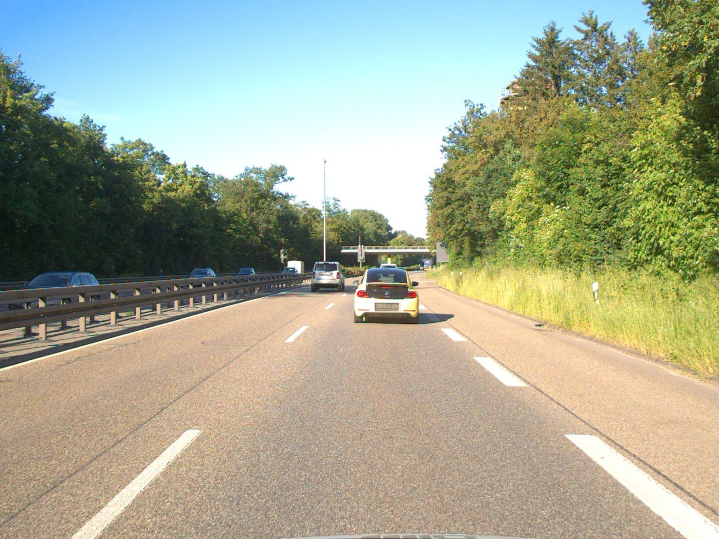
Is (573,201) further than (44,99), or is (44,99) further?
(44,99)

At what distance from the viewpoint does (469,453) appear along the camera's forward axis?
19.7 ft

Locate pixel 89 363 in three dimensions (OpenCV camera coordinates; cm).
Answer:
(-411, 137, 1119)

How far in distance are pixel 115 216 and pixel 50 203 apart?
1519 centimetres

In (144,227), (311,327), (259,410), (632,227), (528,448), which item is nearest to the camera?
(528,448)

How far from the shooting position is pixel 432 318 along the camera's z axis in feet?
70.7

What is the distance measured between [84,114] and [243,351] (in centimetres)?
5310

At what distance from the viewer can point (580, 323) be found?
56.3 ft

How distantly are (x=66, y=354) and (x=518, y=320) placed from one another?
519 inches

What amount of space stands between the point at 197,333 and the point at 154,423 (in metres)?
9.39

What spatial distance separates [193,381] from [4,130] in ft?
131

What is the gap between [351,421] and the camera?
7334mm

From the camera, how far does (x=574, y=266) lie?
29159mm

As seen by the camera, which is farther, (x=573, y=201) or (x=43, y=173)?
(x=43, y=173)

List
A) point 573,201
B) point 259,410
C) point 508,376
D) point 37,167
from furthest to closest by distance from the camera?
point 37,167, point 573,201, point 508,376, point 259,410

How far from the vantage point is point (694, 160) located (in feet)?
62.6

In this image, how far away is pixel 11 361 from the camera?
11.3 m

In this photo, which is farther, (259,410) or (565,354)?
(565,354)

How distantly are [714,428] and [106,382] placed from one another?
7172 millimetres

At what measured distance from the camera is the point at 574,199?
28390 millimetres

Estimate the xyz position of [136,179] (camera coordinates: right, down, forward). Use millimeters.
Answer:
(-18978, -7335, 62406)

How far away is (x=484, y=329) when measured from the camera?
17922 millimetres

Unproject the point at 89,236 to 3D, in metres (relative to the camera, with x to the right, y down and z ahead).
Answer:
(-21.34, -2.47, 57.94)
